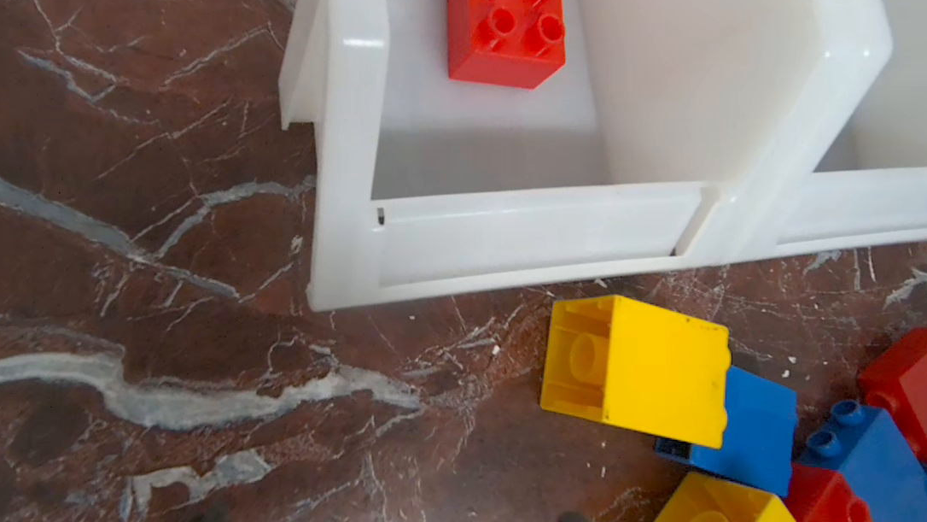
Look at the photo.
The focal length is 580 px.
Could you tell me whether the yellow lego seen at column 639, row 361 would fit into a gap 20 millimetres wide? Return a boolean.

False

